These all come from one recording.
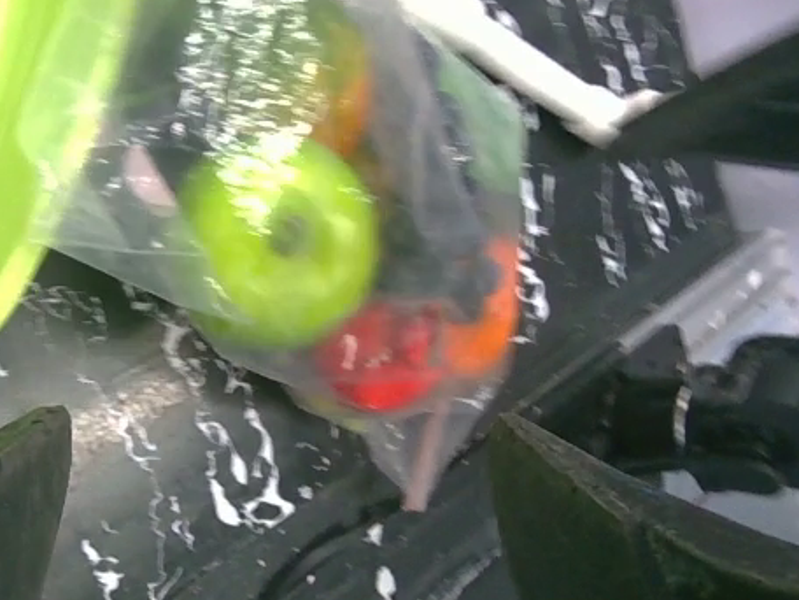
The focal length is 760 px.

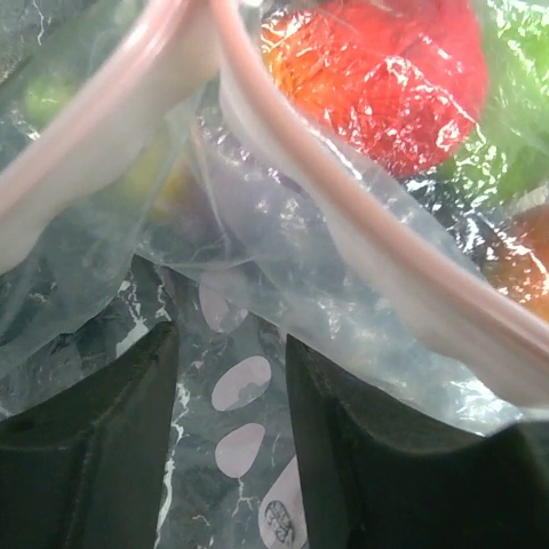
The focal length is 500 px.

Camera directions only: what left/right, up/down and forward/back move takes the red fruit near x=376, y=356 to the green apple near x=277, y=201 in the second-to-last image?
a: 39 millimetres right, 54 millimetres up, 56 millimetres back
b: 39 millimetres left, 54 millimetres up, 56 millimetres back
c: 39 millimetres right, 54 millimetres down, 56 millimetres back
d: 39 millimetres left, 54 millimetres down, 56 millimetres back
b
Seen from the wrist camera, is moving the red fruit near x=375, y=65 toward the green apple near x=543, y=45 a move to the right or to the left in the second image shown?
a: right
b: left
a
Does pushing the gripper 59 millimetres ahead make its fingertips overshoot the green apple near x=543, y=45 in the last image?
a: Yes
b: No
b
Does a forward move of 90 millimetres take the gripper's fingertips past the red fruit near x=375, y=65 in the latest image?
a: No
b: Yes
b
